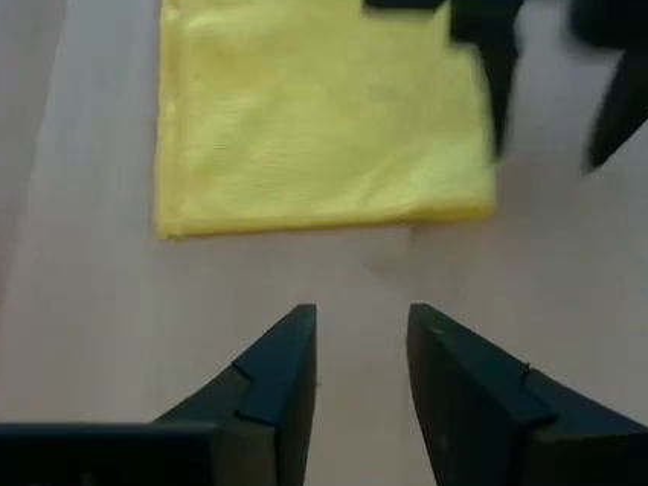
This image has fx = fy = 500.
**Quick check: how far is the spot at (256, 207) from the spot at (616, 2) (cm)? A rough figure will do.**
20 cm.

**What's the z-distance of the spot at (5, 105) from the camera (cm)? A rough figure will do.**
31 cm.

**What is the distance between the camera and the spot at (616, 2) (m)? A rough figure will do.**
0.14 m.

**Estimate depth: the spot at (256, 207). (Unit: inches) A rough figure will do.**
11 in.

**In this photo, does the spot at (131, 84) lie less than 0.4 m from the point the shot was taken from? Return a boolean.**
True

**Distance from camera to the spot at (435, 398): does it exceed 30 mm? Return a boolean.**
True

